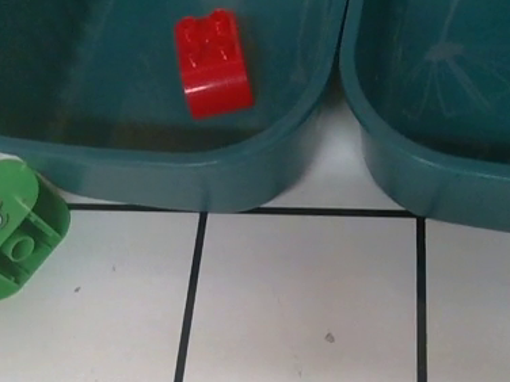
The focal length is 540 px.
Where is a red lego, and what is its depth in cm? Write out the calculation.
Location: (213, 72)
Endpoints: (202, 18), (222, 112)
Span in the image = √((222 − 202)² + (112 − 18)²) = 96 px
Actual span ≈ 4.9 cm
Depth = focal length × actual span / span in the image = 540 × 4.9 / 96 = 27.6 cm
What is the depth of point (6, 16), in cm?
24.9
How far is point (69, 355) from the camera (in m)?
0.238
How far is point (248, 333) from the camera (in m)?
0.230
